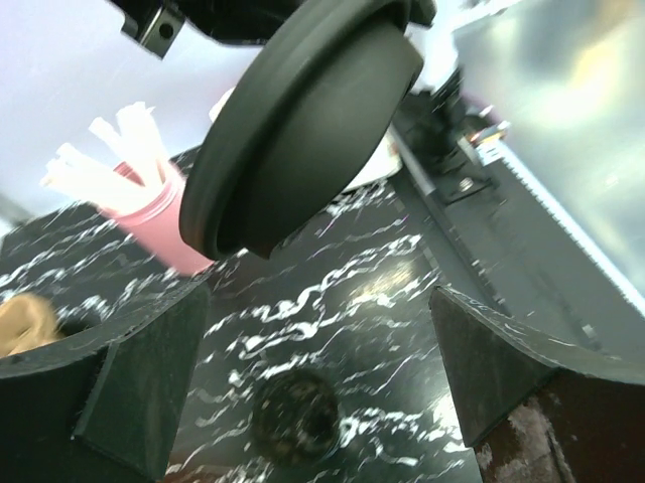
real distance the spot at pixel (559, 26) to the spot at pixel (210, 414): 81 centimeters
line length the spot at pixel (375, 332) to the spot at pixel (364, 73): 42 centimeters
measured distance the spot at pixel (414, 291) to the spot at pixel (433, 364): 9 centimeters
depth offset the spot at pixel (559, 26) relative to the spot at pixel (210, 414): 19 centimeters
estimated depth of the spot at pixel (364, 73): 8 centimeters
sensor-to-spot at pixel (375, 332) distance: 48 centimeters
